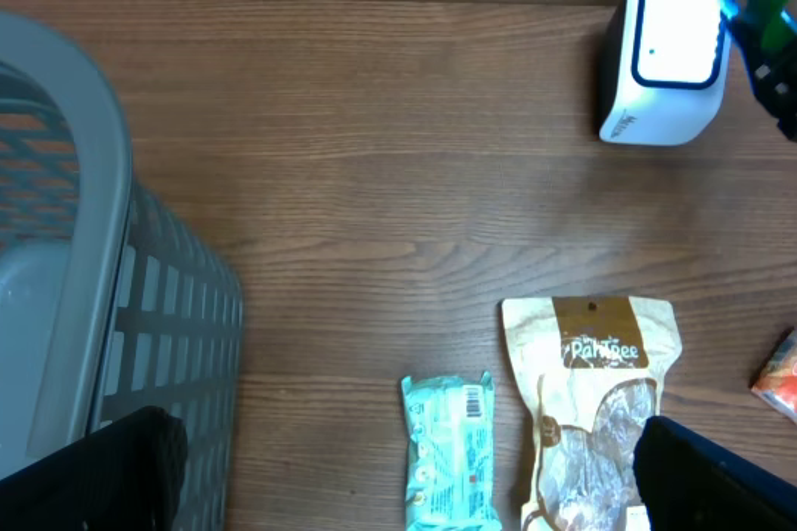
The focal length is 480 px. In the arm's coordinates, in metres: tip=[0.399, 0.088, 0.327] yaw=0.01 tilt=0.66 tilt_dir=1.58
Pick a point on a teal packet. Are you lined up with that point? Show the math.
Teal packet: pixel (449, 403)
Going straight down, the gripper lands at: (406, 382)
Error right in the picture ~ 0.036 m
Error up in the picture ~ -0.016 m
Picture right, in the arm's axes = (cos(yaw), sin(yaw)) = (cos(0.01), sin(0.01)) = (1.000, 0.010)
Picture up, in the arm's axes = (-sin(yaw), cos(yaw)) = (-0.010, 1.000)
Move = error right * picture right + error up * picture up = 0.036 * (1.000, 0.010) + (-0.016) * (-0.010, 1.000) = (0.036, -0.016) m
Goal = tip + move = (0.399, 0.088) + (0.036, -0.016) = (0.435, 0.072) m
Distance to move = sqrt(0.036**2 + (-0.016)**2) = 0.039 m
Lined up (within 0.02 m)? 0.039 >= 0.02, so no
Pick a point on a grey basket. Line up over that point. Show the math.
Grey basket: pixel (87, 303)
Going straight down, the gripper lands at: (406, 382)
Error right in the picture ~ -0.088 m
Error up in the picture ~ 0.030 m
Picture right, in the arm's axes = (cos(yaw), sin(yaw)) = (cos(0.01), sin(0.01)) = (1.000, 0.010)
Picture up, in the arm's axes = (-sin(yaw), cos(yaw)) = (-0.010, 1.000)
Move = error right * picture right + error up * picture up = -0.088 * (1.000, 0.010) + 0.030 * (-0.010, 1.000) = (-0.088, 0.029) m
Goal = tip + move = (0.399, 0.088) + (-0.088, 0.029) = (0.311, 0.117) m
Distance to move = sqrt((-0.088)**2 + 0.029**2) = 0.093 m
Already lined up (within 0.02 m)? 0.093 >= 0.02, so no
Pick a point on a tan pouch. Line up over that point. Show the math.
Tan pouch: pixel (597, 347)
Going straight down, the gripper lands at: (406, 382)
Error right in the picture ~ 0.155 m
Error up in the picture ~ 0.029 m
Picture right, in the arm's axes = (cos(yaw), sin(yaw)) = (cos(0.01), sin(0.01)) = (1.000, 0.010)
Picture up, in the arm's axes = (-sin(yaw), cos(yaw)) = (-0.010, 1.000)
Move = error right * picture right + error up * picture up = 0.155 * (1.000, 0.010) + 0.029 * (-0.010, 1.000) = (0.155, 0.031) m
Goal = tip + move = (0.399, 0.088) + (0.155, 0.031) = (0.554, 0.119) m
Distance to move = sqrt(0.155**2 + 0.031**2) = 0.158 m
Already lined up (within 0.02 m)? 0.158 >= 0.02, so no
